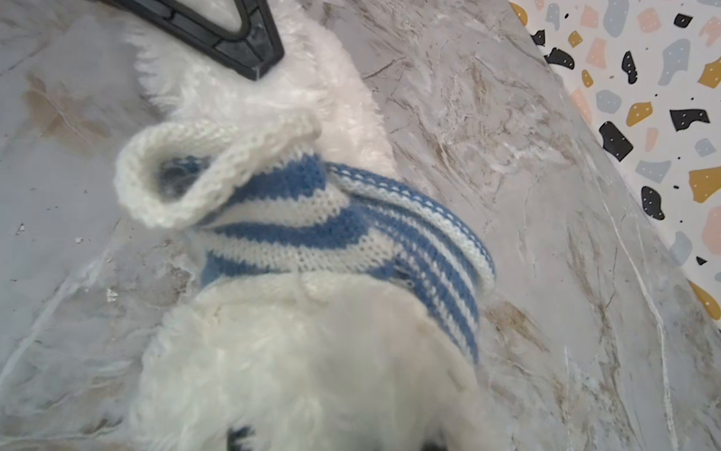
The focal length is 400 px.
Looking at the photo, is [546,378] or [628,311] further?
[628,311]

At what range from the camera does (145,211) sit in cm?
10.4

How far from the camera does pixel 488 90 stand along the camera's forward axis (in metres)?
0.47

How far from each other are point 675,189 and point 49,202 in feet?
2.21

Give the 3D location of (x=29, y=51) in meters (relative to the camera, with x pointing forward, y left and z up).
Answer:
(0.269, 0.209, 0.105)

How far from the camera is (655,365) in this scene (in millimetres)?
408

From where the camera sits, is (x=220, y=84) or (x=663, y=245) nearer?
(x=220, y=84)

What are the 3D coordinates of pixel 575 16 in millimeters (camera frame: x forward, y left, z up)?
(562, -336, 303)

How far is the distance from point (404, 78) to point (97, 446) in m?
0.36

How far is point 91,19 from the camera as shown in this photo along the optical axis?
294 mm

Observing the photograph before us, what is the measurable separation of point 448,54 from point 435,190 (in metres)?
0.20

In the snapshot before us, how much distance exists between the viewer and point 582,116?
59.0 centimetres

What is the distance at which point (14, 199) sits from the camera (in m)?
0.24

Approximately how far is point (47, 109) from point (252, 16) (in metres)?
0.20

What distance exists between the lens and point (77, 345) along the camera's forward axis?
227mm

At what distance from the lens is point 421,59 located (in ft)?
1.45

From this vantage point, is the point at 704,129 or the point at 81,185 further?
the point at 704,129

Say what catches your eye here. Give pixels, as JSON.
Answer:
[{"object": "striped shirt", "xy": [322, 224]}]
